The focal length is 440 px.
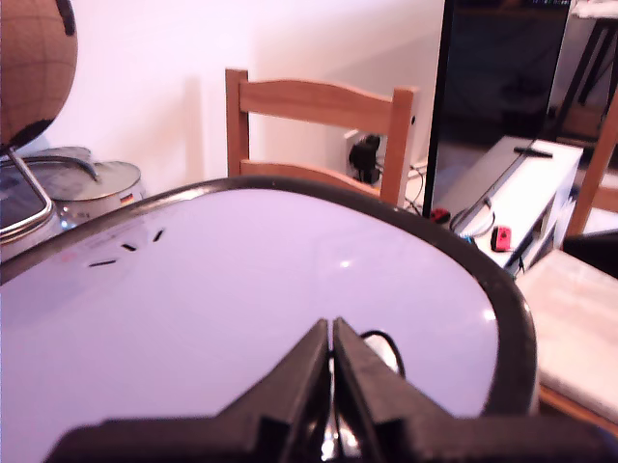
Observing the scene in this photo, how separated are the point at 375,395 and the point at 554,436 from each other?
0.123ft

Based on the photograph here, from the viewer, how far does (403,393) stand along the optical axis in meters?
0.086

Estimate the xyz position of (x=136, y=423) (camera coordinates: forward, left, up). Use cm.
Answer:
(5.9, 2.3, -2.6)

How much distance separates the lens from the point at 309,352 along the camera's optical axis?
0.107m

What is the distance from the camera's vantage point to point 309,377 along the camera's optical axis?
0.309 feet

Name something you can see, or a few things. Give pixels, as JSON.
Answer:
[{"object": "metal button", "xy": [387, 355]}, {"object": "dark screen", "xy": [502, 78]}, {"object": "globe", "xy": [34, 59]}]

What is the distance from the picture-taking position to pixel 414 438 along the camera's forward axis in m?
0.054

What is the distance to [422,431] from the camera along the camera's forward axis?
5.5 cm

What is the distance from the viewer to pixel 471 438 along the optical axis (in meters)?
0.053

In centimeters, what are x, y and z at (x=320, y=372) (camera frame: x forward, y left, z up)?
(10.2, -0.2, -3.4)

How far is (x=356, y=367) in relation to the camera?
98mm

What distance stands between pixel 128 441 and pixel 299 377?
4.4 centimetres

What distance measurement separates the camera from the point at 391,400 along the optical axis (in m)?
0.084
